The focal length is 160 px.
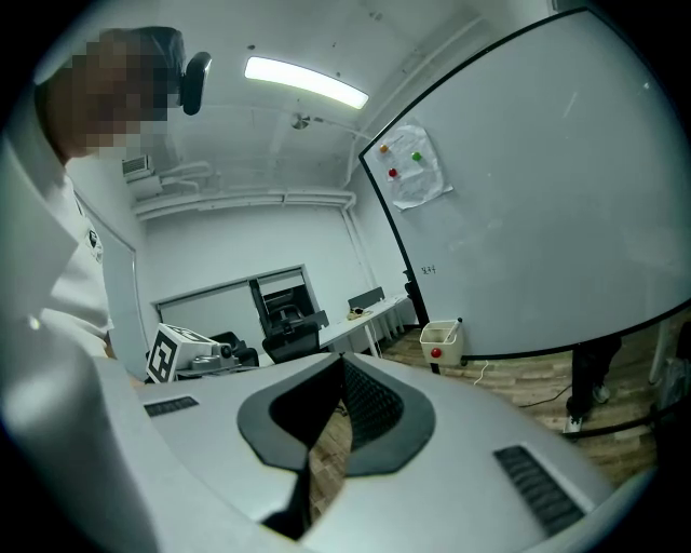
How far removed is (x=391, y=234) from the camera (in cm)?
271.5

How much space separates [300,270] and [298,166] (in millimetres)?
1931

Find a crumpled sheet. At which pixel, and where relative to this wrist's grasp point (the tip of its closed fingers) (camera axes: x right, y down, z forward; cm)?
(412, 165), offset (23.5, -42.1, 35.9)

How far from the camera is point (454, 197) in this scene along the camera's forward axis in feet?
1.32

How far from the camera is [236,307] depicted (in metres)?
1.95

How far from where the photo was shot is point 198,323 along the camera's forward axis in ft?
5.34

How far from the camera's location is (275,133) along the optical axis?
1744 millimetres

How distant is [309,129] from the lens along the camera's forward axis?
194.1cm

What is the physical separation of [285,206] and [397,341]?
9.992 ft

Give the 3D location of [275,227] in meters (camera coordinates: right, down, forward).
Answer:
(-1.110, -0.766, 2.442)

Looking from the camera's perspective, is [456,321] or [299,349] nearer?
[456,321]

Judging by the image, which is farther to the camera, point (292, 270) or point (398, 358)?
point (292, 270)

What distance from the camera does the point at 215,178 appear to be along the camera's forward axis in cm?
161.4

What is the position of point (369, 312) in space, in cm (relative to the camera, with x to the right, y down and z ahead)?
(35.8, 54.8, 232.5)

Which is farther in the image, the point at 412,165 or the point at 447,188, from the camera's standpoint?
the point at 412,165

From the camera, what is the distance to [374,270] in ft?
10.38

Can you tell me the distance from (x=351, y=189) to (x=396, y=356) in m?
3.19

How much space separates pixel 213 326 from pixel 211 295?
1.352 ft
